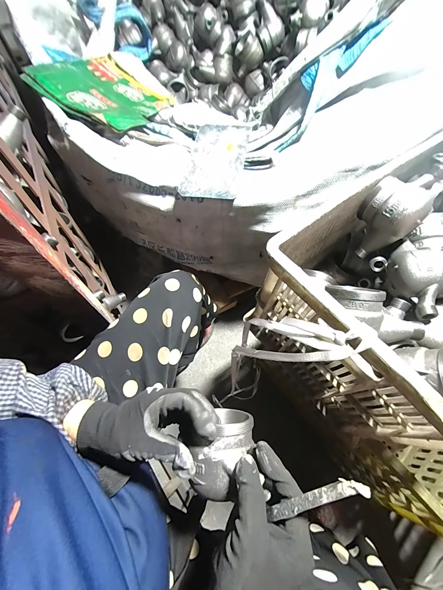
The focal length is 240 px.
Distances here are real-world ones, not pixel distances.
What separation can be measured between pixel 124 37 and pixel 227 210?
816 mm

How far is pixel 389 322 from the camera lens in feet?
1.089

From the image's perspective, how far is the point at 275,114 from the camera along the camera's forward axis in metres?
0.603

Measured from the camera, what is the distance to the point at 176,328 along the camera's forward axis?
41.0 centimetres

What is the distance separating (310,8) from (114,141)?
69.2 cm

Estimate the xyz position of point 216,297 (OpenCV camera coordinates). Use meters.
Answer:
(-0.015, 0.007, 0.799)

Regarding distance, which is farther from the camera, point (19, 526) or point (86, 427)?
point (86, 427)

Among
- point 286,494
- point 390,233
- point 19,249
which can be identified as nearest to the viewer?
point 286,494

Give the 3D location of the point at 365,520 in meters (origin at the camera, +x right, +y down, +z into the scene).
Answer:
(0.388, 0.609, 0.651)

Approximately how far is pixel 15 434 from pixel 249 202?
0.473 metres

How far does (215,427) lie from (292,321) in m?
0.149

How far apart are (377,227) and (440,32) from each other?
1.310 feet

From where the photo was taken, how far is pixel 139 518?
271 millimetres

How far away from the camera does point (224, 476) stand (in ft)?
0.837

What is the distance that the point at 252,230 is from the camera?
1.766 ft

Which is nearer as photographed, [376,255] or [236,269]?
[376,255]

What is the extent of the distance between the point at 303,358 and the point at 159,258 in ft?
2.119

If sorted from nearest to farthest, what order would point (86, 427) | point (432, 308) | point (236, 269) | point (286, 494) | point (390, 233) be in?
1. point (286, 494)
2. point (86, 427)
3. point (432, 308)
4. point (390, 233)
5. point (236, 269)

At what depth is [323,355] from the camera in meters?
0.253

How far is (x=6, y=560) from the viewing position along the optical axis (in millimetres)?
159

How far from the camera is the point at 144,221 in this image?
59.7cm

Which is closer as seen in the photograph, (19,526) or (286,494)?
(19,526)

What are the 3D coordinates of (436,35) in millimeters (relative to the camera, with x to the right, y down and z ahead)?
(398, -480, 446)
